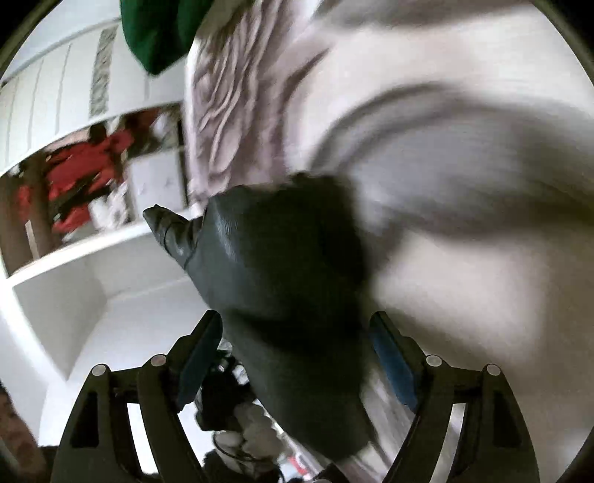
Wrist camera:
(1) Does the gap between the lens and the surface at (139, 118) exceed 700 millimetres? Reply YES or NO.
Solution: YES
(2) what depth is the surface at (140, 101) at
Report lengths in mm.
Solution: I'd say 977 millimetres.
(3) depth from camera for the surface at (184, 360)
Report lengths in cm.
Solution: Close to 7.7 centimetres.
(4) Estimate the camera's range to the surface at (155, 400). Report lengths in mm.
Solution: About 52 millimetres.
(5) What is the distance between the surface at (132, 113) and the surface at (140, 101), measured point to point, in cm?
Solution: Somewhere around 14.1 centimetres.
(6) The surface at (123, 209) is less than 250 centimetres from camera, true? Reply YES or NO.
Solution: YES
